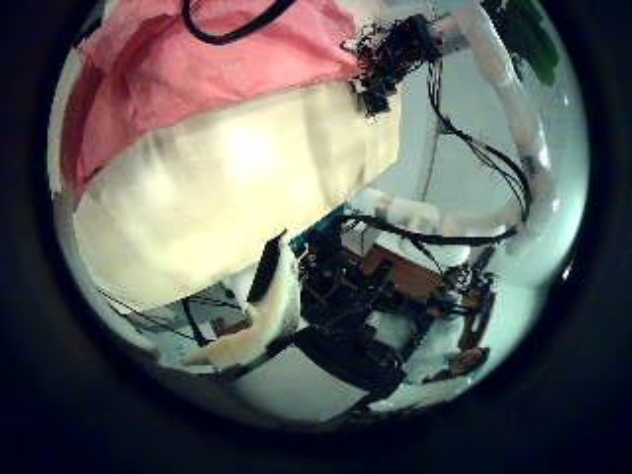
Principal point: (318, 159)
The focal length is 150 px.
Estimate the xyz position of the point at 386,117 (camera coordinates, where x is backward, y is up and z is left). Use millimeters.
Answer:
(-546, 167, -266)

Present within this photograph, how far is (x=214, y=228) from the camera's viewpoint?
203 mm

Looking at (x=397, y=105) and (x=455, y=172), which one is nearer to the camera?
(x=397, y=105)

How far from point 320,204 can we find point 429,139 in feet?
3.39

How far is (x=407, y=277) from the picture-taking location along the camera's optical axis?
1046 millimetres

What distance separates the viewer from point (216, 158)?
7.57 inches

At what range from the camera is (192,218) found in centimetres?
17.6

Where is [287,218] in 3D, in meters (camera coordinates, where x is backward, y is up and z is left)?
(-0.311, -0.127, 0.068)

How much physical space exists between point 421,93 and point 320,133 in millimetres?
999

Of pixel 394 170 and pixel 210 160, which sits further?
pixel 394 170

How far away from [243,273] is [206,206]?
0.19 m

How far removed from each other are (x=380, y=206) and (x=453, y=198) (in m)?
1.01

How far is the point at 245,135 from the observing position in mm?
217

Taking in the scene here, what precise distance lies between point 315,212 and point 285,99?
274mm

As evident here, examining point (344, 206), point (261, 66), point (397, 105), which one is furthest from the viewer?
point (397, 105)

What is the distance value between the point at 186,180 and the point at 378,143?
562 mm

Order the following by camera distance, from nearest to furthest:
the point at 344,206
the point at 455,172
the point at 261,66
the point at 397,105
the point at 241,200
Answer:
1. the point at 261,66
2. the point at 241,200
3. the point at 344,206
4. the point at 397,105
5. the point at 455,172

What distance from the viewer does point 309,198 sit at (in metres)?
0.35

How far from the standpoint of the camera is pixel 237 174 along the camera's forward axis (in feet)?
0.72

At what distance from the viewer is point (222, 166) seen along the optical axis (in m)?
0.20

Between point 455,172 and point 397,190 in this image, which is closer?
point 455,172

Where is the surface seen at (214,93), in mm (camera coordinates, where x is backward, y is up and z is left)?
(-147, 80, 125)

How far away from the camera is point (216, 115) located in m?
0.18
